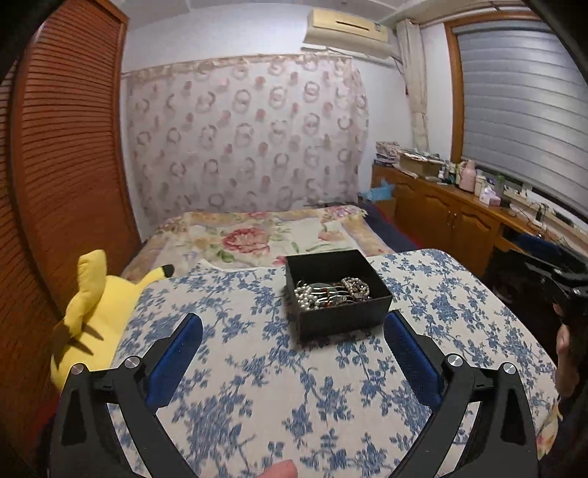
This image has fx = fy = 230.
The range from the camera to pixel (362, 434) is 17 centimetres.
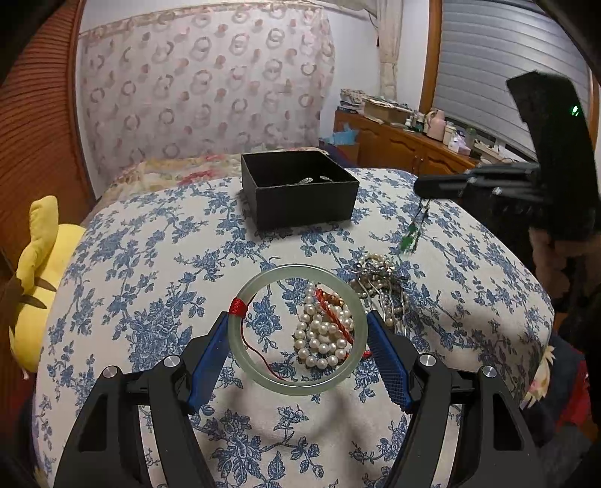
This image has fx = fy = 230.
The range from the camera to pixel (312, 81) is 171 centimetres.
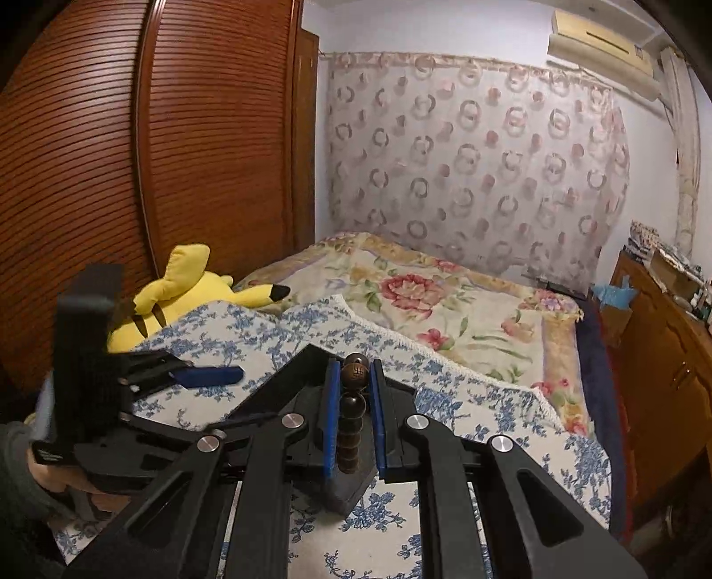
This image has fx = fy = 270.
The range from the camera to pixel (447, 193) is 176 centimetres.
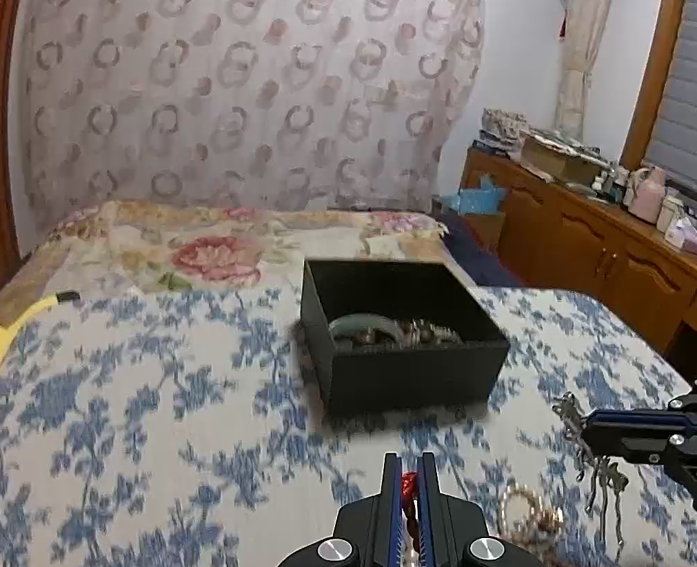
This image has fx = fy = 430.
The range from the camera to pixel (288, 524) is 20 centimetres.
